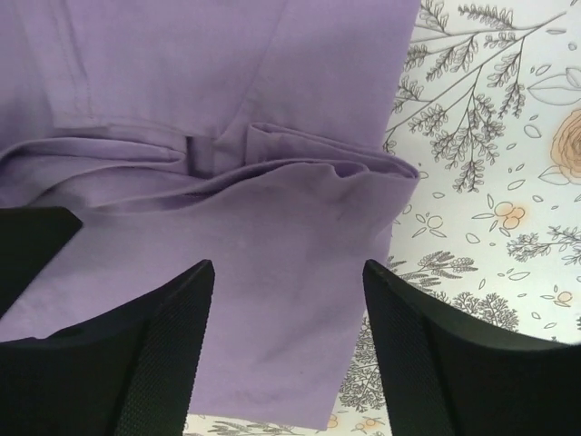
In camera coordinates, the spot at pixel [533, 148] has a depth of 18 cm.
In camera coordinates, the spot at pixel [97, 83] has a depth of 18 cm.
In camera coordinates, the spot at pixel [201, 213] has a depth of 19 cm.
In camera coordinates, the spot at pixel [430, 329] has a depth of 8 cm.
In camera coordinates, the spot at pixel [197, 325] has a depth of 12 cm.
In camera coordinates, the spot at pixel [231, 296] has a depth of 21 cm.
